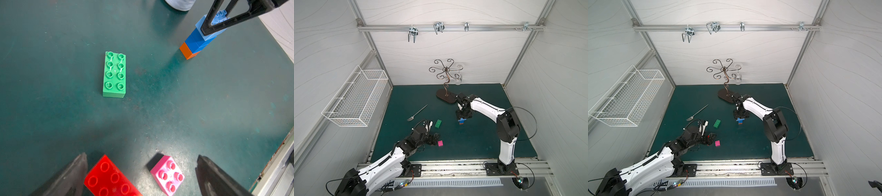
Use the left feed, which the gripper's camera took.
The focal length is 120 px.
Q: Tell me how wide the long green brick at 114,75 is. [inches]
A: 1.2 inches
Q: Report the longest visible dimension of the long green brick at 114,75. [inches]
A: 2.6 inches
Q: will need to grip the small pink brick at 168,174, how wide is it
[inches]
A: 1.3 inches
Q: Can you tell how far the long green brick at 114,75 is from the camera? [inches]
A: 6.7 inches
